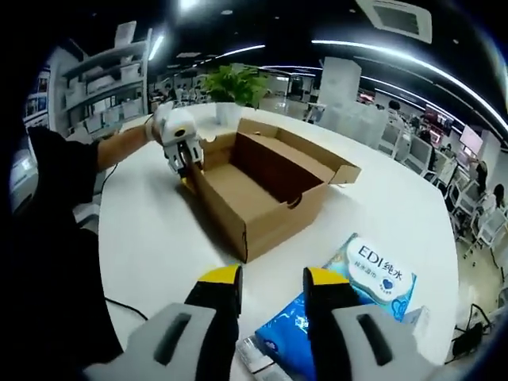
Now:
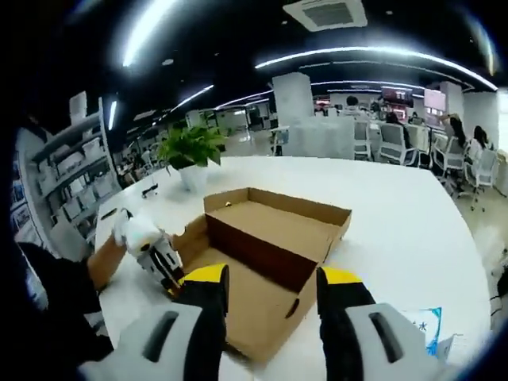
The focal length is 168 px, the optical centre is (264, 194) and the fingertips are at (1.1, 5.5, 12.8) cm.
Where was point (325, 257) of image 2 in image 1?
[330, 180]
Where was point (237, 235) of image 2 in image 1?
[260, 152]
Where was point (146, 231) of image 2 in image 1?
[186, 120]
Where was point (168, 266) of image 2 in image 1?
[190, 158]
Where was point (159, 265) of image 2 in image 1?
[182, 157]
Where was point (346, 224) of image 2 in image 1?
[354, 175]
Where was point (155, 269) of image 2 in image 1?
[178, 158]
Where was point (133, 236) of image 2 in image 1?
[174, 120]
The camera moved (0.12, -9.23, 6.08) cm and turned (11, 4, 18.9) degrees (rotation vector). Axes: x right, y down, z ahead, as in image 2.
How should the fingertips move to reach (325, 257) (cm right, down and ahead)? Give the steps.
Match in image 1: (330, 180)
Lens distortion: too large to triangulate
Depth by eye ~ 21.3 cm
Right of the camera ~ 8.5 cm
Down from the camera ~ 8.9 cm
From the fingertips = (right, down, depth) - fingertips = (8.5, 8.9, 21.3) - (1.1, 5.5, 12.8) = (7.4, 3.4, 8.5) cm
Between the fingers? no
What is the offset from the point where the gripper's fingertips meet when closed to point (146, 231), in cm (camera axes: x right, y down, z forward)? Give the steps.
Match in image 1: (186, 120)
Lens distortion: too large to triangulate
Depth by eye ~ 21.3 cm
Right of the camera ~ -18.8 cm
Down from the camera ~ 5.9 cm
From the fingertips = (right, down, depth) - fingertips = (-18.8, 5.9, 21.3) - (1.1, 5.5, 12.8) = (-19.9, 0.4, 8.5) cm
Between the fingers? no
